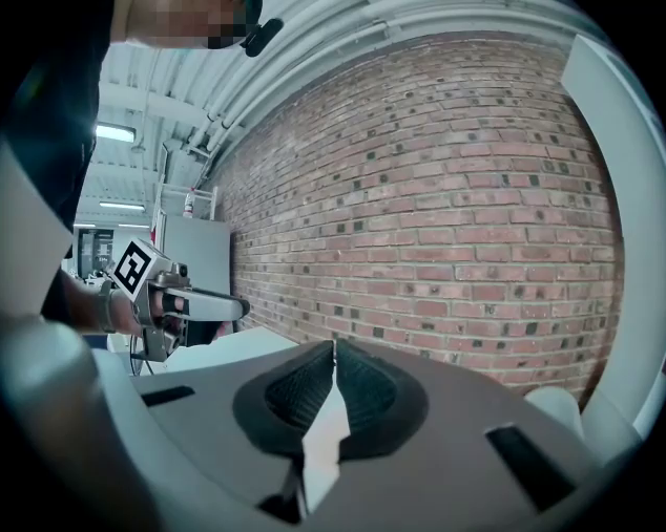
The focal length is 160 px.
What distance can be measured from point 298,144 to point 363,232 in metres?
0.71

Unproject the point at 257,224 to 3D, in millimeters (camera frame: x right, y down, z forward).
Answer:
(-518, -288, 1017)

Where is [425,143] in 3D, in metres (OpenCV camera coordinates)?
(0.342, -0.452, 0.445)

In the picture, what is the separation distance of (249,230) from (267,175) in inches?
16.28

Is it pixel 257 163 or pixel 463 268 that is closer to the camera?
pixel 463 268

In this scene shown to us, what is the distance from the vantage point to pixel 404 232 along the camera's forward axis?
515mm

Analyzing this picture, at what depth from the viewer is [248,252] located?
1.09 meters

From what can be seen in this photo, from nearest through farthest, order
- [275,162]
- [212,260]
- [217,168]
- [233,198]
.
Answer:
[275,162] → [212,260] → [233,198] → [217,168]

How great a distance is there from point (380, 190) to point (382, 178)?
4.8cm

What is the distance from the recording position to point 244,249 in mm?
1130

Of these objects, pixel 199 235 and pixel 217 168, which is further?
pixel 217 168

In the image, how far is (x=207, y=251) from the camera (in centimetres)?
100.3

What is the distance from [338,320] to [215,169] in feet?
8.43

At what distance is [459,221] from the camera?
1.356ft

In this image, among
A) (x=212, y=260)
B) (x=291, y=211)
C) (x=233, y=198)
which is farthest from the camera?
(x=233, y=198)

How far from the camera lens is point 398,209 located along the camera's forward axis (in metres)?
0.52

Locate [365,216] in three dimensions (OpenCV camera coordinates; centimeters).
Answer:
(12.5, -19.3, 59.7)

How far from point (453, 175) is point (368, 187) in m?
0.31

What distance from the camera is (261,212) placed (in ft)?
3.27

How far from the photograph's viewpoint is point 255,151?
3.559ft

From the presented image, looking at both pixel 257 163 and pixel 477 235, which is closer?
pixel 477 235

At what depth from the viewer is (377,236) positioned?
571 mm

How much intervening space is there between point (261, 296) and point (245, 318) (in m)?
0.34
